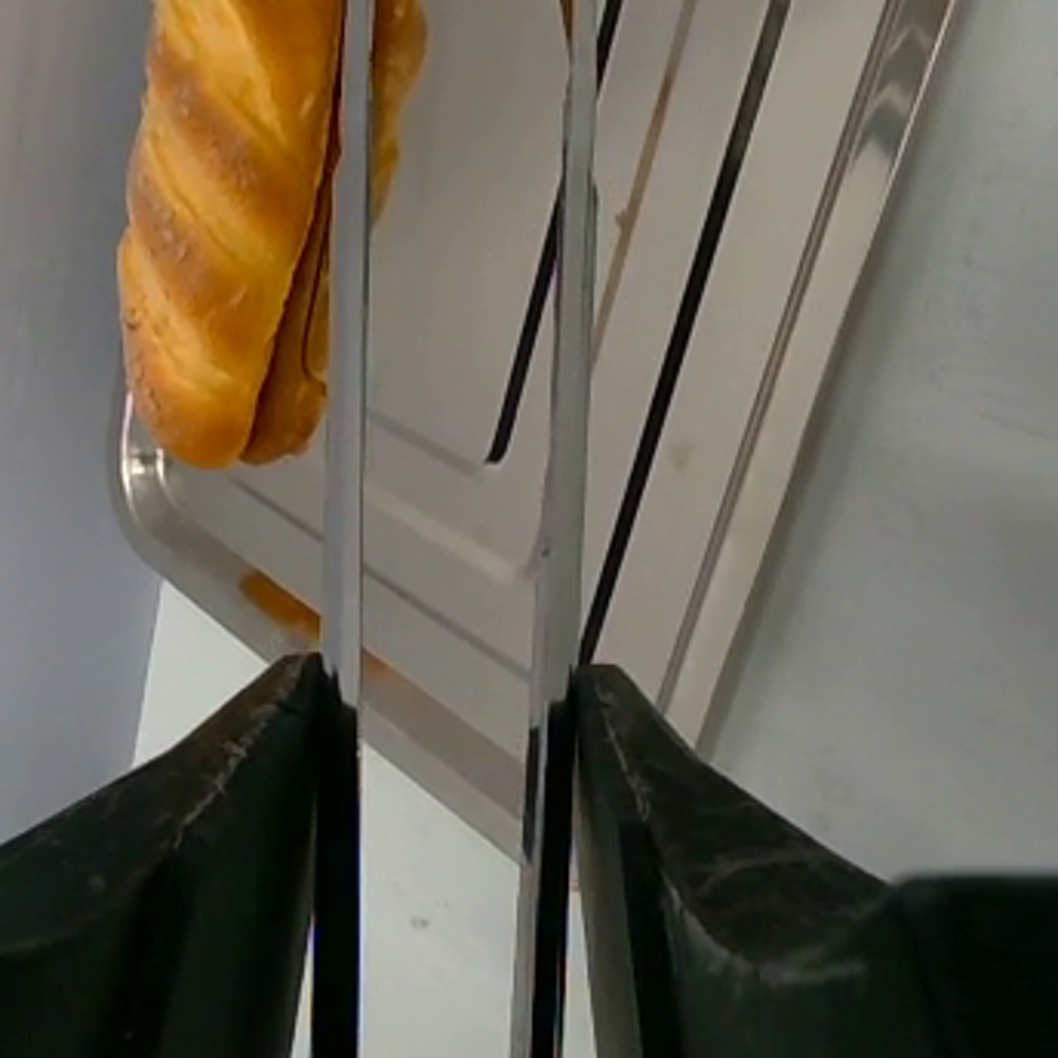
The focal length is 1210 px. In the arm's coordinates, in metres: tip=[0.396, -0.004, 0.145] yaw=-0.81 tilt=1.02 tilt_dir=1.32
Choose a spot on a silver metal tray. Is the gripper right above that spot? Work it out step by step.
Silver metal tray: pixel (795, 78)
Spot straight below the gripper: (892, 595)
Offset right in the picture ~ -0.021 m
Offset up in the picture ~ 0.107 m
Picture right, in the arm's axes = (cos(yaw), sin(yaw)) = (cos(-0.81), sin(-0.81)) = (0.689, -0.724)
Picture up, in the arm's axes = (-sin(yaw), cos(yaw)) = (0.724, 0.689)
Move = offset right * picture right + offset up * picture up = -0.021 * (0.689, -0.724) + 0.107 * (0.724, 0.689) = (0.063, 0.089) m
New position = tip + move = (0.396, -0.004) + (0.063, 0.089) = (0.459, 0.085) m
Length of the move = sqrt(0.063**2 + 0.089**2) = 0.109 m
Lined up (within 0.02 m)? 0.109 >= 0.02, so no
